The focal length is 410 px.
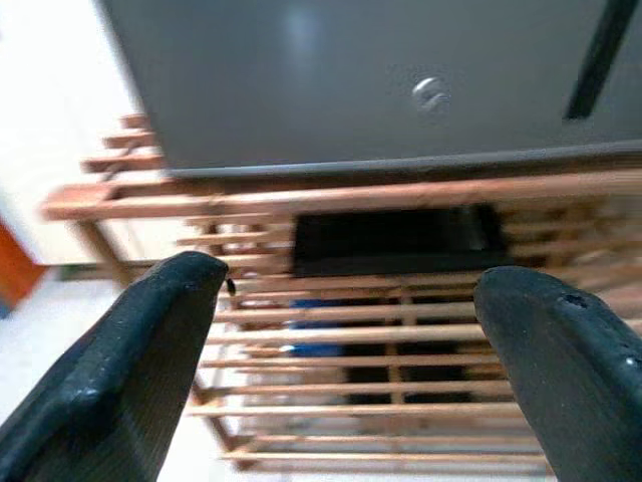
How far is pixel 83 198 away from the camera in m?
0.314

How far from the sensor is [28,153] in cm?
84.3

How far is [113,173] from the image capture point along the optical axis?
0.333 m

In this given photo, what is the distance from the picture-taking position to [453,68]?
0.818 ft

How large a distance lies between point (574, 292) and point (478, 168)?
0.785 ft

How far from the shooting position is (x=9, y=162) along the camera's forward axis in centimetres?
85.8

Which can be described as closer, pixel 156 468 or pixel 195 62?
pixel 156 468

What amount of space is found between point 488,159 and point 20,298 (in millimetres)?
1189

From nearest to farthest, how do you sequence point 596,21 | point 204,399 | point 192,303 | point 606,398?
point 606,398 → point 192,303 → point 596,21 → point 204,399

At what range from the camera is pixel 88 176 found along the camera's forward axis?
0.336 m

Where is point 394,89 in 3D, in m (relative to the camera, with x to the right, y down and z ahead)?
(0.047, -0.093, 0.259)

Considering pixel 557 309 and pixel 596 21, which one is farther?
pixel 596 21

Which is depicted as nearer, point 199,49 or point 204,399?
point 199,49

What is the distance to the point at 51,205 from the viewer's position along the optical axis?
30.9cm

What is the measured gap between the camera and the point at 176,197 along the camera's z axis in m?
0.310

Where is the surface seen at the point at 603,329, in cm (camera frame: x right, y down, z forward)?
(4.5, 1.5, 6.5)

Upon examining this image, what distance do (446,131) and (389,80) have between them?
0.054 m

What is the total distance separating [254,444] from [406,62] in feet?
2.312

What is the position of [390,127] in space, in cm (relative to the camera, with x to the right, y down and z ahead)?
(4.7, -7.4, 27.5)

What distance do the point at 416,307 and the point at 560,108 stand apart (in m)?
0.245

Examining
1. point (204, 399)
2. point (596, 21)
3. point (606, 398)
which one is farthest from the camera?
point (204, 399)

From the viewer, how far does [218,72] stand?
0.256 metres
